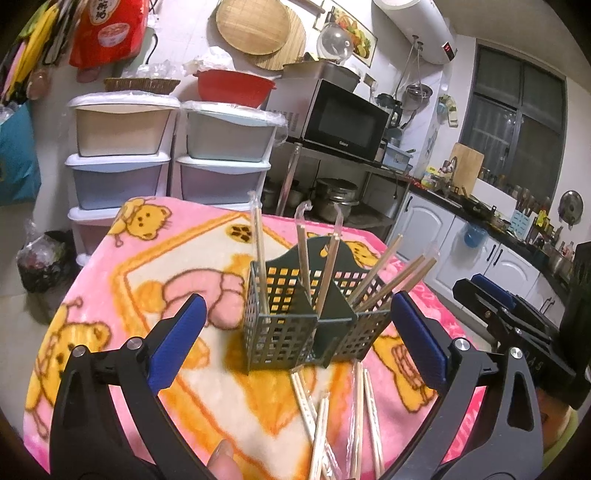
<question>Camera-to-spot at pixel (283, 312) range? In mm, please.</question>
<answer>~298 mm</answer>
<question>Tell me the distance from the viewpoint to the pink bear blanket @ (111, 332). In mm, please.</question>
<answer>~207 mm</answer>
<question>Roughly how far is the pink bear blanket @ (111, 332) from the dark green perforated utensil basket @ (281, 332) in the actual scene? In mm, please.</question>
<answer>~231 mm</answer>
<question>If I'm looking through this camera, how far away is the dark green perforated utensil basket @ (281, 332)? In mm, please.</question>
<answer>~219 mm</answer>
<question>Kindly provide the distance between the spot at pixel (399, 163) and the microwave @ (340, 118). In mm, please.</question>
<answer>~837 mm</answer>
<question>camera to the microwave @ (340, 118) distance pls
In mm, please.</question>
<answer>~809 mm</answer>
